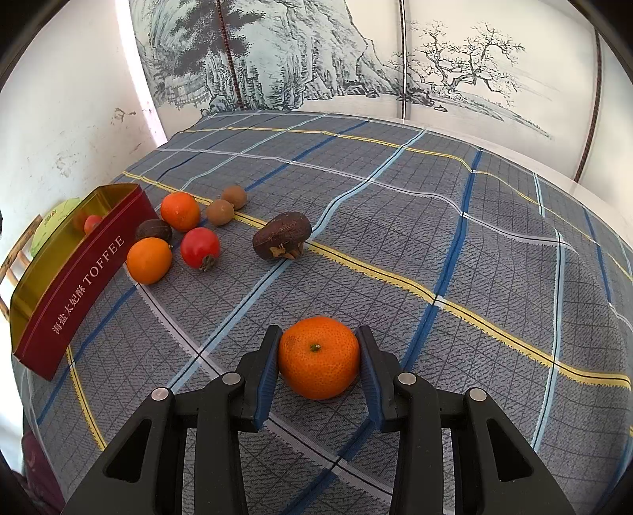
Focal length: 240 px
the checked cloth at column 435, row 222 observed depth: 18.3 centimeters
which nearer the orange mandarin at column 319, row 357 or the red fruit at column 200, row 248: The orange mandarin
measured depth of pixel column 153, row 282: 16.2 centimeters
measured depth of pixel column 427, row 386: 7.1 centimeters
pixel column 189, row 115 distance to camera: 70.6 centimeters
